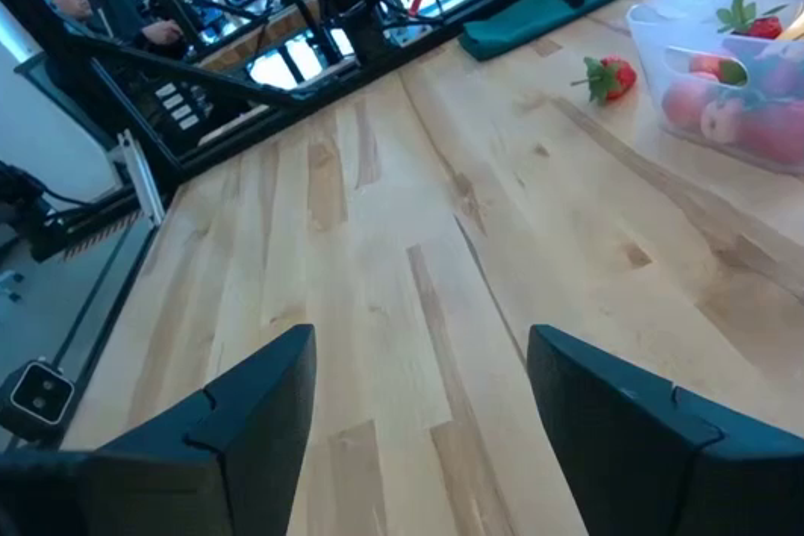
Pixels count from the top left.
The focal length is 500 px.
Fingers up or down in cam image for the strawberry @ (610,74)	up
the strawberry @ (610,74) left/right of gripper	right
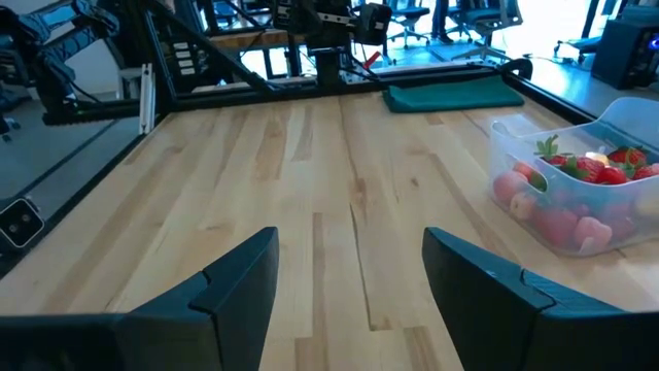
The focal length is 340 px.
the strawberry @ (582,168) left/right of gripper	right
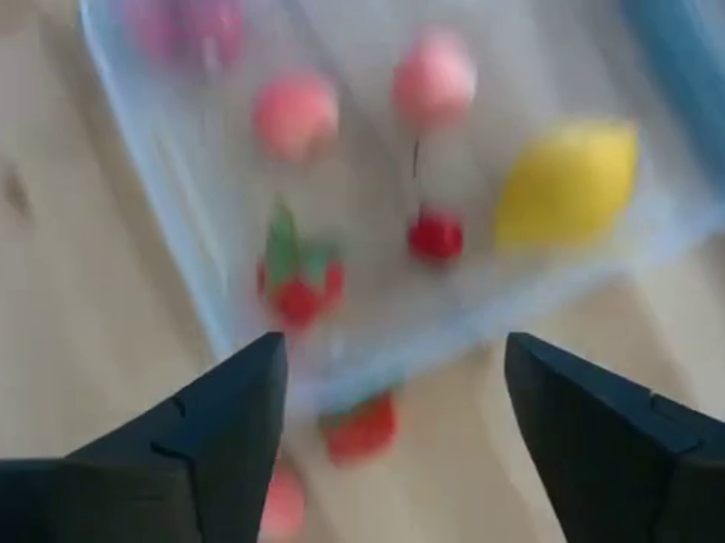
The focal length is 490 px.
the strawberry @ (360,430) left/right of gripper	left
